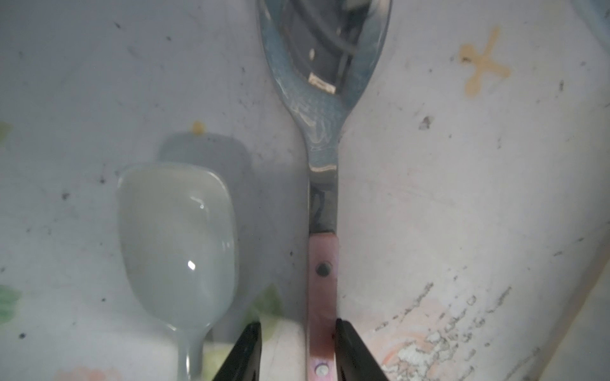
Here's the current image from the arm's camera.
If the white ceramic spoon seen at (176, 217) were spun around to face directly toward the metal spoon seen at (318, 102), which side of the picture would it be facing, left or right? Format: JSON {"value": "right"}
If the white ceramic spoon seen at (176, 217) slid into the metal spoon seen at (318, 102), which way would the metal spoon seen at (318, 102) get knocked from the camera's view, left or right? Format: JSON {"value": "right"}
